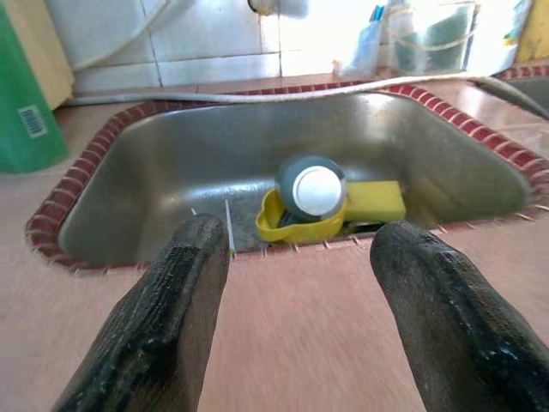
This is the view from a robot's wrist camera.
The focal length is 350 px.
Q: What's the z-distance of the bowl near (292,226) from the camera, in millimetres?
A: 395mm
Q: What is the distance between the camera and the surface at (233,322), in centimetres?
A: 17.0cm
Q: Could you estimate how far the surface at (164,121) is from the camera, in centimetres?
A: 46.1cm
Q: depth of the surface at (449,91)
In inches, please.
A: 17.4in
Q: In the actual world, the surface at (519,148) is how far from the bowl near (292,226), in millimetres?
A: 230mm
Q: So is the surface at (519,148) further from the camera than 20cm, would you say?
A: yes
